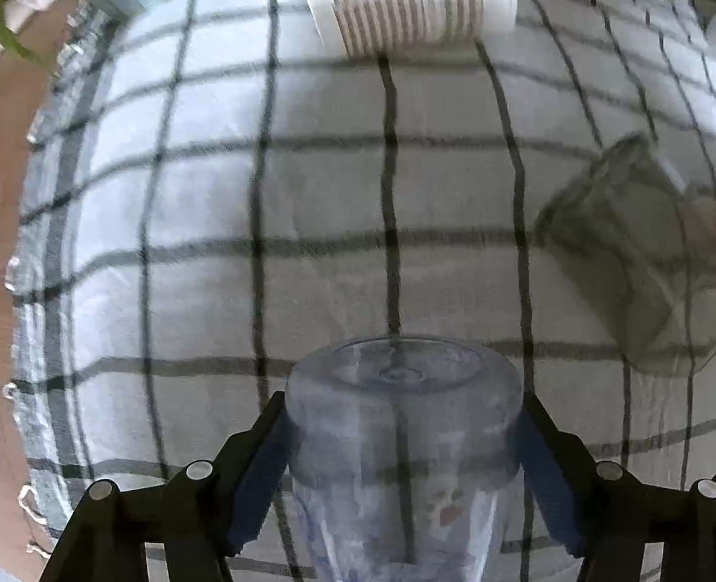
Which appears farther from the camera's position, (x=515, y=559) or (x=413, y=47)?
(x=413, y=47)

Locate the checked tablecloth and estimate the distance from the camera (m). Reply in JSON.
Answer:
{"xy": [226, 230], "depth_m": 0.165}

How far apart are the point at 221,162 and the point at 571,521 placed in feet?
0.638

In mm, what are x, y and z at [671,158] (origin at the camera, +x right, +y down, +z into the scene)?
(199, -90, 165)

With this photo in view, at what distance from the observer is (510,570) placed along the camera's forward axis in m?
0.143

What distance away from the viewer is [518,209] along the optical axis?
0.534ft

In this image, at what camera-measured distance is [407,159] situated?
167 millimetres

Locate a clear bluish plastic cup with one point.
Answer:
(402, 472)

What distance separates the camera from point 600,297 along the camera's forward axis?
0.516 feet

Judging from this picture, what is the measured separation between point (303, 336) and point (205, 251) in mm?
62

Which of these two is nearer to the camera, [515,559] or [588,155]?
[515,559]

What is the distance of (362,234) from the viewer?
16.3 centimetres

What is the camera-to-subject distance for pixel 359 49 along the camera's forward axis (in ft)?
0.515

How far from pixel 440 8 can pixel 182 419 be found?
0.226 metres

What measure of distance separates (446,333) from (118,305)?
163mm

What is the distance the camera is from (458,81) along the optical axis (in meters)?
0.172

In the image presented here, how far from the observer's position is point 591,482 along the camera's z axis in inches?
2.57

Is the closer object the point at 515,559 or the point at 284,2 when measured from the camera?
the point at 515,559

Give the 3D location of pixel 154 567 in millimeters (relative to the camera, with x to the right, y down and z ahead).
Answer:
(-127, 158, 148)
